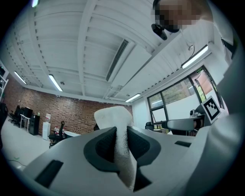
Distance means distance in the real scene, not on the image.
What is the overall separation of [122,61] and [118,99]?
281.8 cm

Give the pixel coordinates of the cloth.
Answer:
(113,117)

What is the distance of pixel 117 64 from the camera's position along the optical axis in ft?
4.40

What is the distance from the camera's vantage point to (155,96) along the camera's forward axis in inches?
128.96

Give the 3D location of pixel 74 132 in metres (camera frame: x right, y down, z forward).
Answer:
(-2.520, 1.873, 2.268)

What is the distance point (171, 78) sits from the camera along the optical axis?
2143 millimetres

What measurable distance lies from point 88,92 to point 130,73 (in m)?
2.73

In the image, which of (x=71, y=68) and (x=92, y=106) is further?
(x=92, y=106)

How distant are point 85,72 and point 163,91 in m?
3.92

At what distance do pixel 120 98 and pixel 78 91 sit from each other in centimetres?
273.3

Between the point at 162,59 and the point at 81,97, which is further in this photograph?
the point at 81,97

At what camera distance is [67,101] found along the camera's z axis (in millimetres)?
2612

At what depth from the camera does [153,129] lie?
7.163 feet

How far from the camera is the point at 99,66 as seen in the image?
1.72 m

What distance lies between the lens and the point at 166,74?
2.15 m

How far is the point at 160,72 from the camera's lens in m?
2.09

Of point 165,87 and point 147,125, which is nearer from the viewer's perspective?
point 147,125

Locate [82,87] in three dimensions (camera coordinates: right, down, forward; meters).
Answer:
(-1.877, -0.478, 2.396)
